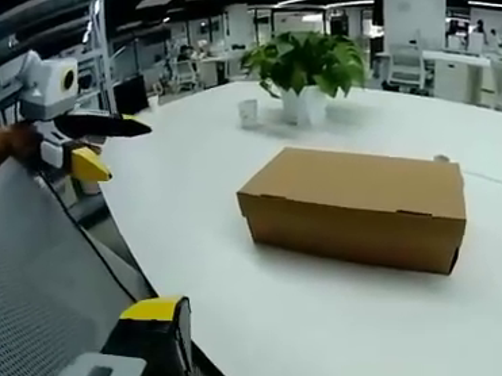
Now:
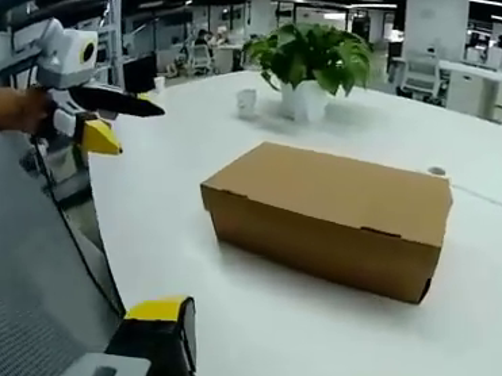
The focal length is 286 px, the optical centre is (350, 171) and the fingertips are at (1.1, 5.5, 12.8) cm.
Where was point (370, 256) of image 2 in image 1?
[403, 236]
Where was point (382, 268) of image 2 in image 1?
[412, 246]
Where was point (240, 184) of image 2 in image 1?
[274, 188]
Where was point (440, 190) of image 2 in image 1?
[453, 173]
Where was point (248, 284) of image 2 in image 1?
[288, 277]
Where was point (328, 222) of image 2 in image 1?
[363, 210]
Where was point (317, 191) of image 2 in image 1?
[347, 185]
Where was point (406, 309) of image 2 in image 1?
[438, 280]
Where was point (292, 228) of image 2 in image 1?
[327, 221]
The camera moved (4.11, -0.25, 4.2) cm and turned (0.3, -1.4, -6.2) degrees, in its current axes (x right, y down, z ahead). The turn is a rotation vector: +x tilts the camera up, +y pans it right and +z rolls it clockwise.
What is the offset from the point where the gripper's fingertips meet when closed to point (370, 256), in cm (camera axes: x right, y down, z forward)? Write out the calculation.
In image 1: (403, 236)
Lens distortion: small
Without the rotation = (403, 236) rotated by (-0.3, 1.4, 6.2) degrees = (403, 244)
Disparity in x = 403 - 370 = 33 px
Pixels from centre = 403 - 350 = 53 px
Depth = (focal length × move right - pixels from centre × move ahead) / disparity = (286 × 4.11 - 53 × 4.2) / 33 = (1175.46 - 222.6) / 33 = 952.86 / 33 = 28.9 cm
Right of the camera ≈ 2.0 cm
Down from the camera ≈ 8.8 cm
Offset = (right, down, depth) - fingertips = (2.0, 8.8, 28.9) - (1.1, 5.5, 12.8) = (0.9, 3.3, 16.1) cm
Between the fingers? no
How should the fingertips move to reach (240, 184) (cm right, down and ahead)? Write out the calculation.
In image 1: (274, 188)
Lens distortion: too large to triangulate
Depth ≈ 33.6 cm
Right of the camera ≈ -13.7 cm
Down from the camera ≈ 1.6 cm
Offset = (right, down, depth) - fingertips = (-13.7, 1.6, 33.6) - (1.1, 5.5, 12.8) = (-14.8, -3.9, 20.8) cm
Between the fingers? no
